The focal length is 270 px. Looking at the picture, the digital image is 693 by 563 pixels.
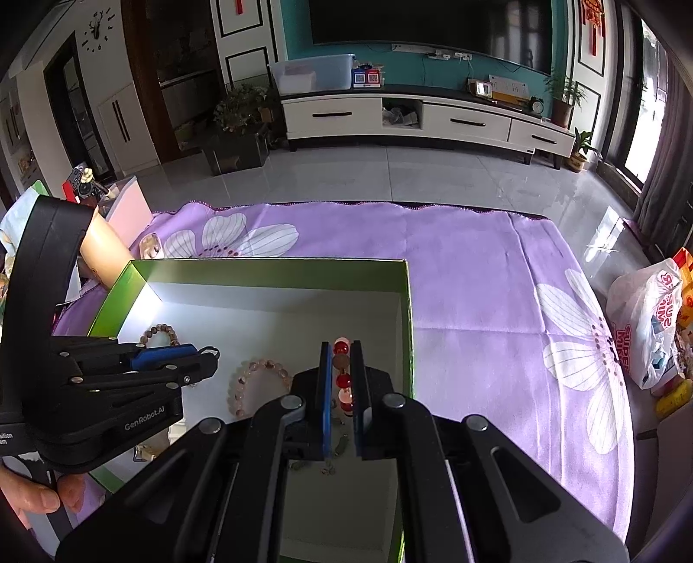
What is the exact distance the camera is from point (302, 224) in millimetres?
344

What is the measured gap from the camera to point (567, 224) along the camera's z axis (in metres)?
1.023

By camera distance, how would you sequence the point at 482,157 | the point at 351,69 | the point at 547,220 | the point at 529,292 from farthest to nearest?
the point at 482,157
the point at 351,69
the point at 547,220
the point at 529,292

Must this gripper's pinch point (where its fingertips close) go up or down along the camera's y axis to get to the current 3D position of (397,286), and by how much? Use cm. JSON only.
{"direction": "up", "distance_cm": 3.3}

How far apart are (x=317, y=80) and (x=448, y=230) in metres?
1.492

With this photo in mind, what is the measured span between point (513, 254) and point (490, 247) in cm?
3.3

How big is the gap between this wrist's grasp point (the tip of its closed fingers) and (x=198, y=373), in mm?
103

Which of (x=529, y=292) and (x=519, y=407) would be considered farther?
(x=529, y=292)

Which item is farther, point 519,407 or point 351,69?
point 351,69

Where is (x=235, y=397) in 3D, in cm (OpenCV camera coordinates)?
(-9.0, 9.6, 19.5)

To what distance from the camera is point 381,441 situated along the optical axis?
0.067 m

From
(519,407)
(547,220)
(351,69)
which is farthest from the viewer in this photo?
(351,69)

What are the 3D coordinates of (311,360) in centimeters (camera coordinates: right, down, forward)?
(-2.6, 6.5, 21.6)

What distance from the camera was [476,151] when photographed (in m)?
1.491

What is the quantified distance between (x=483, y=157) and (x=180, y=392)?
190.5 cm

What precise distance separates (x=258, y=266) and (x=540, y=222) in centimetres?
39.8

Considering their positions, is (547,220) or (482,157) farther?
(482,157)

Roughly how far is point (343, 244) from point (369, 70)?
154.0cm

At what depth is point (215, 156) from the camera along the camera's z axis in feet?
4.640

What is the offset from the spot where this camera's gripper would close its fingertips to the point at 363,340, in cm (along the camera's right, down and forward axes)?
(1.7, 1.3, 9.6)

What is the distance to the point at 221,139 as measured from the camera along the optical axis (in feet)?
4.582

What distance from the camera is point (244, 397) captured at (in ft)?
0.644

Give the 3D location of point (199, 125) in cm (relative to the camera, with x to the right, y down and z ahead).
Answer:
(-170.6, -186.1, 243.0)

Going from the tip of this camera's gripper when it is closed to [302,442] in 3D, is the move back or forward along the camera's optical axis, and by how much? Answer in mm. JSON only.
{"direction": "back", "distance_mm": 63}

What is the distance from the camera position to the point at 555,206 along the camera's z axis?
1119 millimetres

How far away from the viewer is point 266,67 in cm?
134.5

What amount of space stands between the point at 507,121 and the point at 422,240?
1630mm
